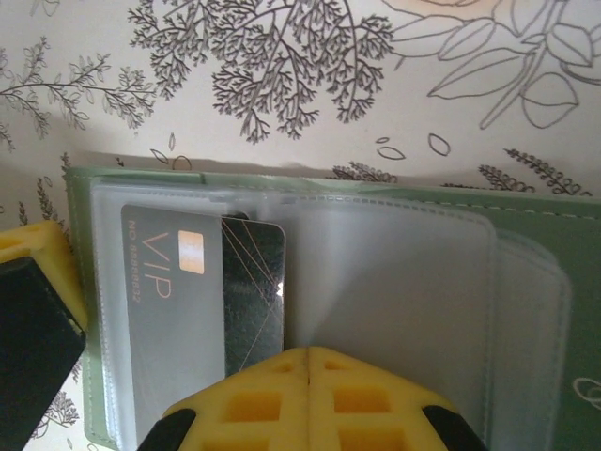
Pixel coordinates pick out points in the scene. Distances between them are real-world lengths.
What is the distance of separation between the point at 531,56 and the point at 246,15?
6.6 centimetres

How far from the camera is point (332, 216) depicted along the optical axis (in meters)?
0.088

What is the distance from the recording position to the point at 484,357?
7.8cm

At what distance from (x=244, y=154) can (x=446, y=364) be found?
72 mm

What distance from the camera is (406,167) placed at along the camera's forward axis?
0.081 metres

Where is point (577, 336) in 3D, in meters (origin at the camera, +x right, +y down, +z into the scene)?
(0.053, 0.021, 0.070)

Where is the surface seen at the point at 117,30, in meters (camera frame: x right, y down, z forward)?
(-0.057, -0.060, 0.112)

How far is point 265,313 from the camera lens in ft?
0.313

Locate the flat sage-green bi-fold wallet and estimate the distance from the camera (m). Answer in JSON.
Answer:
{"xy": [563, 230], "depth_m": 0.068}

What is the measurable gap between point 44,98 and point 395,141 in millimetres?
129

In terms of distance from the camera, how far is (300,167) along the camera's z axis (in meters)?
0.092

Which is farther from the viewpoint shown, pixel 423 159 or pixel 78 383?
pixel 78 383

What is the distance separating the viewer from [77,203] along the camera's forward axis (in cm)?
12.7

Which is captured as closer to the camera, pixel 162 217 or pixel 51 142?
pixel 162 217

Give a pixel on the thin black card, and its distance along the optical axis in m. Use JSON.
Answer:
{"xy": [255, 282], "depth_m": 0.095}

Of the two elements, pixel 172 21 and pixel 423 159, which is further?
pixel 172 21

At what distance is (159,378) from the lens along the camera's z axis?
11.8 centimetres

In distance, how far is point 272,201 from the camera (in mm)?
94

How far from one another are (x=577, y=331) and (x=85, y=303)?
0.462 feet
